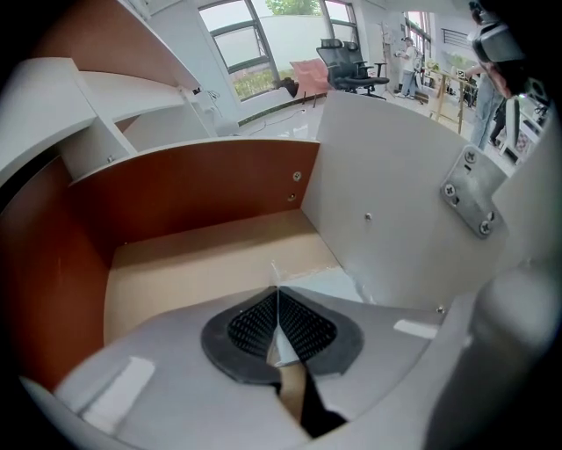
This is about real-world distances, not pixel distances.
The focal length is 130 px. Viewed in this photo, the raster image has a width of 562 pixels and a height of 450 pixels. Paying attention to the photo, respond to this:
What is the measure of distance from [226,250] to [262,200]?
80 mm

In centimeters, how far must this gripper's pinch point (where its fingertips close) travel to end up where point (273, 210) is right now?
11.7

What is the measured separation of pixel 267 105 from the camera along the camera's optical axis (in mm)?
2080

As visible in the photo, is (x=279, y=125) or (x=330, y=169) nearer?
(x=330, y=169)

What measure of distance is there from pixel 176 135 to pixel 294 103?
290.5 centimetres

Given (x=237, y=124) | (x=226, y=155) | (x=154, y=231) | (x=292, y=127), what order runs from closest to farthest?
1. (x=226, y=155)
2. (x=154, y=231)
3. (x=237, y=124)
4. (x=292, y=127)

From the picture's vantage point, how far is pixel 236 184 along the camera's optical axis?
145 millimetres

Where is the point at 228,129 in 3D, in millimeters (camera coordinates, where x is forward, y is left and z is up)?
(789, 343, 665)

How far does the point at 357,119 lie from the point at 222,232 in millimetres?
201

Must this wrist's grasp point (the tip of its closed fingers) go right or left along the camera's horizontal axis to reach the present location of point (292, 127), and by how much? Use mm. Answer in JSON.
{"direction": "right", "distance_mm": 193}

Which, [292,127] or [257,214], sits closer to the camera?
[257,214]

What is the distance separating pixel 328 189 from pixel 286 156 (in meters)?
0.06

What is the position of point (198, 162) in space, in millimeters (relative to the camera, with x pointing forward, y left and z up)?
(109, 75, 59)

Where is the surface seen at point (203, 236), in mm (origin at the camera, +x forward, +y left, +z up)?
(163, 99, -17)

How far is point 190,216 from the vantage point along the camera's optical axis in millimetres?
150

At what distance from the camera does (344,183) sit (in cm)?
13.1

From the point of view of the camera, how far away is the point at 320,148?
0.15 m

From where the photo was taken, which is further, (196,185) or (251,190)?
(251,190)

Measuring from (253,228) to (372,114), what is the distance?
185mm

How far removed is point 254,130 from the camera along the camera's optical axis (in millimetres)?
1799

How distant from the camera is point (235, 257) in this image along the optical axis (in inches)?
6.12

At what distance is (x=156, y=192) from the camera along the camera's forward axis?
107mm

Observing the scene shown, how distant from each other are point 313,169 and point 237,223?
0.426 ft

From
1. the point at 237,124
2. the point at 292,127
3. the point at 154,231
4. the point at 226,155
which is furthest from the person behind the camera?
the point at 292,127

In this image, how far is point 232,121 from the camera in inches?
30.71

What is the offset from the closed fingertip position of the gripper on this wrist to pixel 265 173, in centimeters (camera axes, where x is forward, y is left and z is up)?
(4.0, 2.2, 11.3)
